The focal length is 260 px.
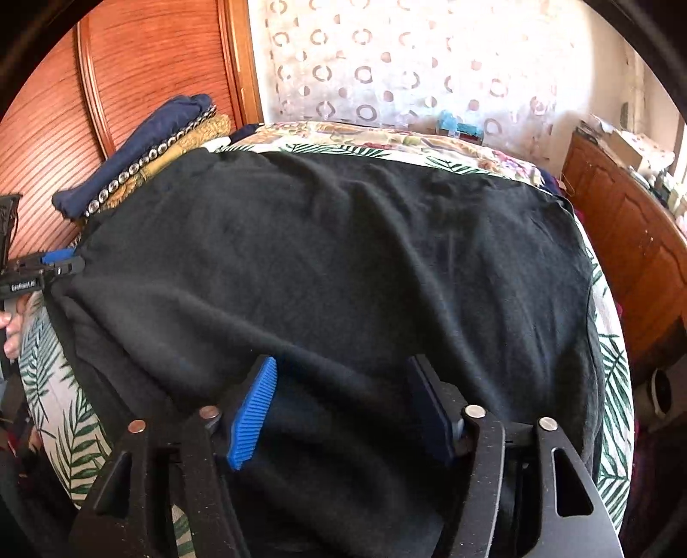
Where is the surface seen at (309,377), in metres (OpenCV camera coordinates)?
(-0.015, 0.039, 0.120)

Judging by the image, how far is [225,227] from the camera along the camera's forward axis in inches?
7.84

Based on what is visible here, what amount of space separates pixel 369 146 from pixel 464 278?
3.322 feet

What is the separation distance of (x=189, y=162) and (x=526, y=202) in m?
0.374

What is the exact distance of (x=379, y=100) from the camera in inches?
60.30

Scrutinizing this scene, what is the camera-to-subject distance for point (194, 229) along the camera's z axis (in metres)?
0.200

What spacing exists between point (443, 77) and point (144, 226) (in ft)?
6.393

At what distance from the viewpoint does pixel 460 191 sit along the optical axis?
21.3 centimetres

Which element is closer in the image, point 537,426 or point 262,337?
point 537,426

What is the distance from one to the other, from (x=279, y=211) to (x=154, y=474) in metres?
0.197

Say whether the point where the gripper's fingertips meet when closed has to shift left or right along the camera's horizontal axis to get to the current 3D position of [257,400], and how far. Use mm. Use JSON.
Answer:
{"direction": "left", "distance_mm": 32}

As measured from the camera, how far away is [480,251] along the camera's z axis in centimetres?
16.3

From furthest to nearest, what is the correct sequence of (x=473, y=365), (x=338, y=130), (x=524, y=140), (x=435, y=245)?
1. (x=524, y=140)
2. (x=338, y=130)
3. (x=435, y=245)
4. (x=473, y=365)

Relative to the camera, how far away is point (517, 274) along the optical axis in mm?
150

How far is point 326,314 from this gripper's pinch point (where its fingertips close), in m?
0.029

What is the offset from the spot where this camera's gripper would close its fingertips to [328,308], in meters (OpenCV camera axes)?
(-0.008, -0.028, 0.014)

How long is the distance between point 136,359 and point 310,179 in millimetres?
209

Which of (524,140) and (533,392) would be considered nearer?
(533,392)

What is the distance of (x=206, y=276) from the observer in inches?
6.52

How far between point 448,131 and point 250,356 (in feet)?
6.109

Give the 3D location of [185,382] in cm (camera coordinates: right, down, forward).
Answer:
(-8.1, 4.6, 11.5)

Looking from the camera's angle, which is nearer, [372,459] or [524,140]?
[372,459]

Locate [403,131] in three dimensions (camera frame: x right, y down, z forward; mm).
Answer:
(295, -777, 1089)

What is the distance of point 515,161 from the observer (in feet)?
3.029

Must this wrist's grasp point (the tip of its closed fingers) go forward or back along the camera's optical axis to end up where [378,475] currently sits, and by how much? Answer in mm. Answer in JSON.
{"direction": "back", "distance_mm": 35}

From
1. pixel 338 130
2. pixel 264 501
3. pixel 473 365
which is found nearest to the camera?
pixel 264 501

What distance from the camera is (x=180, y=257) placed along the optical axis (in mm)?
180
